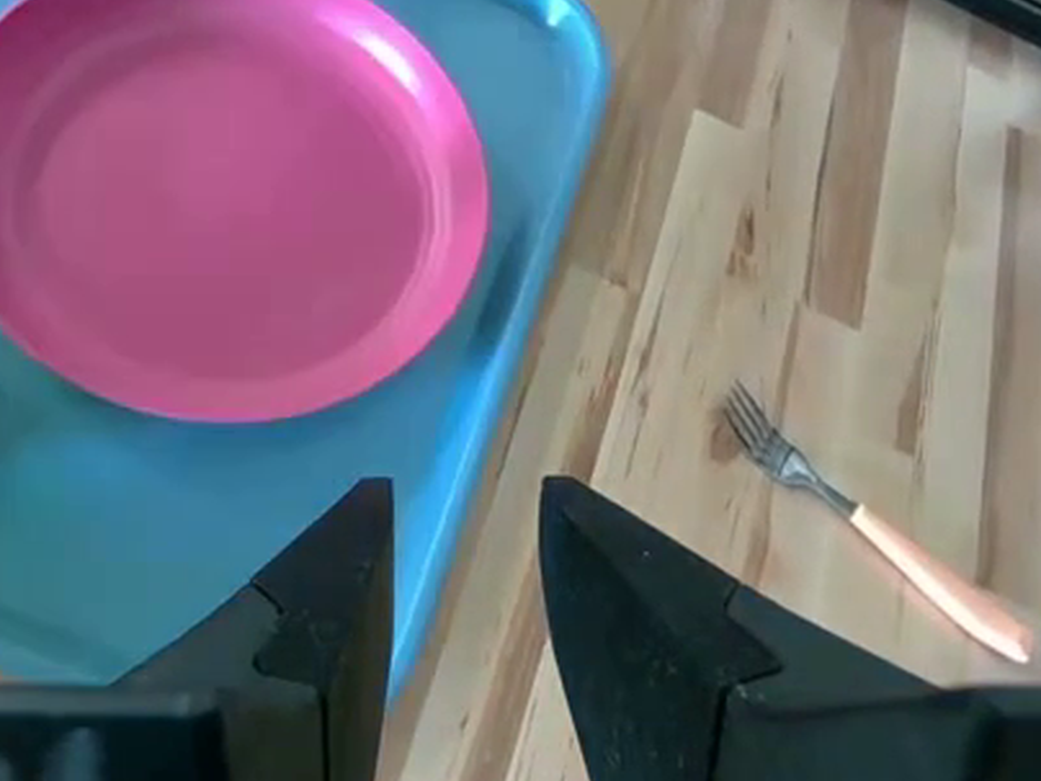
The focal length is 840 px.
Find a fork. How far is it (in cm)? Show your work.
Position in the image: (970, 607)
Edges: (724, 405), (1030, 659)
Size in pixels = √((1030 - 724)² + (659 - 405)²) = 398 px
True size ≈ 20.5 cm
Distance from the camera = focal length · true size / size in pixels = 840 · 20.5 / 398 = 43.3 cm
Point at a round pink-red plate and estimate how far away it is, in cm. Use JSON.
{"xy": [215, 210], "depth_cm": 40.6}
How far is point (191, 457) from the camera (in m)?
0.372
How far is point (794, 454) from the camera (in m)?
0.447
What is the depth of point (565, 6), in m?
0.494
